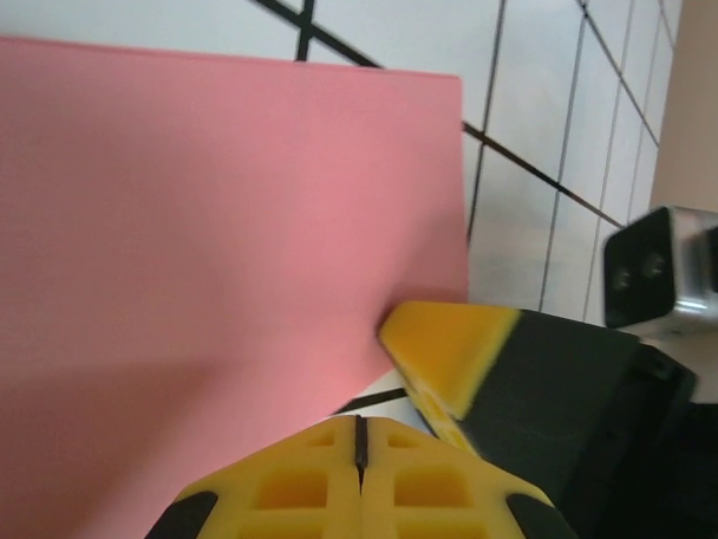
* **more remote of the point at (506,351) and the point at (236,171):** The point at (506,351)
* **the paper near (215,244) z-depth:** 10 cm
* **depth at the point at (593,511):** 12 cm
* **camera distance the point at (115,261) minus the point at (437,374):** -4 cm
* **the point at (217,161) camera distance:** 10 cm
